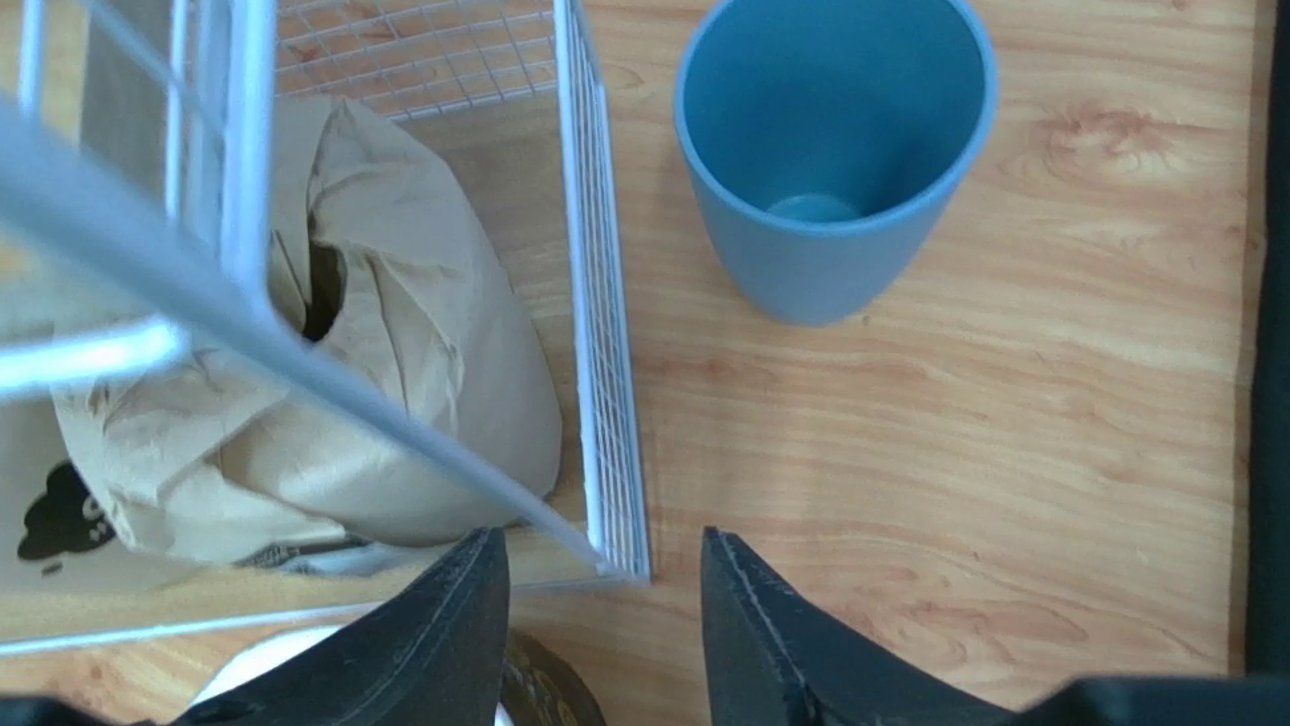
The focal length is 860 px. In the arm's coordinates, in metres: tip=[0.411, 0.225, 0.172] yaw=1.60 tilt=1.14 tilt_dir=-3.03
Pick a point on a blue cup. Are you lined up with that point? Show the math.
Blue cup: at (835, 92)
Where the gripper would land if lowered straight down: (682, 612)
Offset right in the image ≈ 0.056 m
Offset up in the image ≈ 0.150 m
Image right, in the arm's axes = (cos(yaw), sin(yaw)) = (cos(1.60), sin(1.60)) = (-0.029, 1.000)
Image up, in the arm's axes = (-sin(yaw), cos(yaw)) = (-1.000, -0.029)
Move = offset right * image right + offset up * image up = 0.056 * (-0.029, 1.000) + 0.150 * (-1.000, -0.029) = (-0.152, 0.052) m
Goal = tip + move = (0.411, 0.225) + (-0.152, 0.052) = (0.259, 0.277) m
Distance to move = sqrt((-0.152)^2 + 0.052^2) = 0.161 m
Lined up (within 0.02 m)? 0.161 >= 0.02, so no
